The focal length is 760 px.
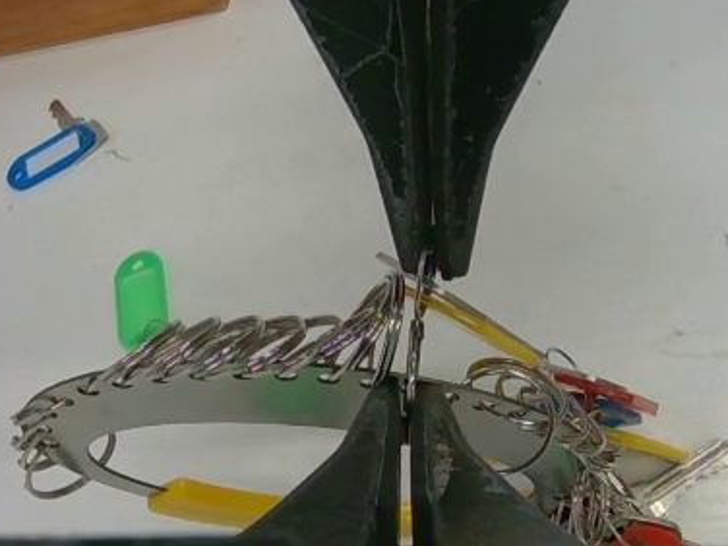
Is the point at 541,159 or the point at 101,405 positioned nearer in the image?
the point at 101,405

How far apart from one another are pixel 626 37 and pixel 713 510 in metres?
0.194

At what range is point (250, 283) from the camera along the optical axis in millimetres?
305

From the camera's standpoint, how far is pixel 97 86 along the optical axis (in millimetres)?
404

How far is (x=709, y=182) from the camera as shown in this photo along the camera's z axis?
0.263m

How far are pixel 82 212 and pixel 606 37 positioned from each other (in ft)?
0.807

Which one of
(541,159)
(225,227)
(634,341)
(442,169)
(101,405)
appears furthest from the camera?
(225,227)

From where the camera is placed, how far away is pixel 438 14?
0.088m

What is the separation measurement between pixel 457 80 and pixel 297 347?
8.8cm

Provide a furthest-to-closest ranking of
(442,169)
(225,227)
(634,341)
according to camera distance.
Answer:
(225,227)
(634,341)
(442,169)

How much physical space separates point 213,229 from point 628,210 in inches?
6.66

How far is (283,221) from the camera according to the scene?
0.316m

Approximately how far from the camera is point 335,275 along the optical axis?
29.4cm

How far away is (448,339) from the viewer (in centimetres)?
26.5

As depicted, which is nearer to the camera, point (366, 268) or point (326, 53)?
point (326, 53)

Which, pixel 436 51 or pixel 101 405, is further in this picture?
pixel 101 405

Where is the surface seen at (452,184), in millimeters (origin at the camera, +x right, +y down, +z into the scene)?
(13, -13, 114)

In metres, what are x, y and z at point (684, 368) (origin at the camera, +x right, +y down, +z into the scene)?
(0.102, 0.030, 0.233)

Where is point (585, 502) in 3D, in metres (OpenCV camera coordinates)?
(0.054, 0.056, 0.178)

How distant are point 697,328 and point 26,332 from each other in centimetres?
26.9

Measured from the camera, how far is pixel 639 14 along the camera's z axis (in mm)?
314

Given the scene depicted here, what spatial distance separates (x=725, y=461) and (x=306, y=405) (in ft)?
0.428

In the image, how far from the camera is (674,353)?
236 mm
